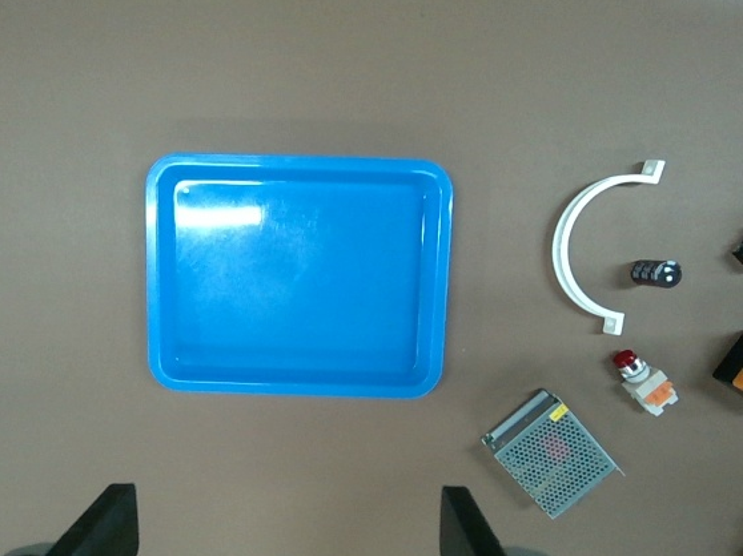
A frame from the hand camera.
Which lateral direction should the capacitor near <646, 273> be displaced in so that it is horizontally centred in the frame, the camera remaining stationary?
left

The capacitor stays where it is. Does the blue tray near <297, 268> need to be moved left or right to reach it?
right

In terms of width, is the blue tray near <297, 268> larger than 20 cm?
Yes.

